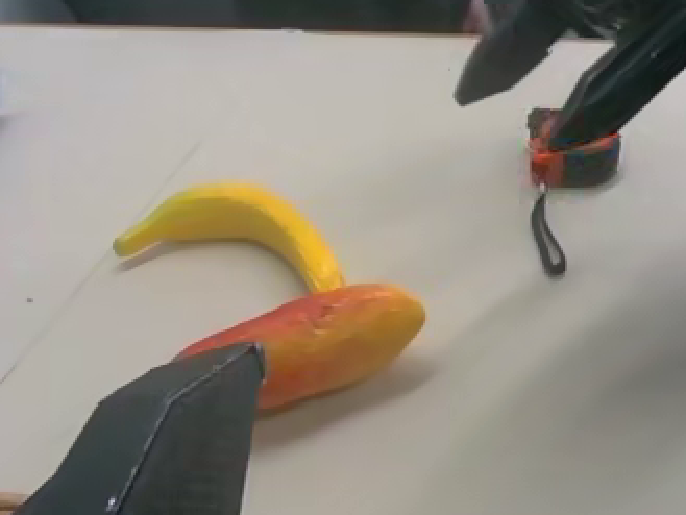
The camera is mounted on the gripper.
[INFO] farther from lens, the spot at x=57, y=334 or the spot at x=363, y=457: spot at x=57, y=334
[INFO] the spot at x=7, y=290 distance from lens (inches): 19.8
[INFO] lens-to-spot at x=547, y=255 distance (inches): 17.7
[INFO] distance camera to the spot at x=230, y=290 (inches): 18.4
[INFO] 3D dist the spot at x=547, y=255 to the spot at x=230, y=290 (inches): 6.9
[INFO] viewer distance to the spot at x=582, y=176 (inches): 19.9
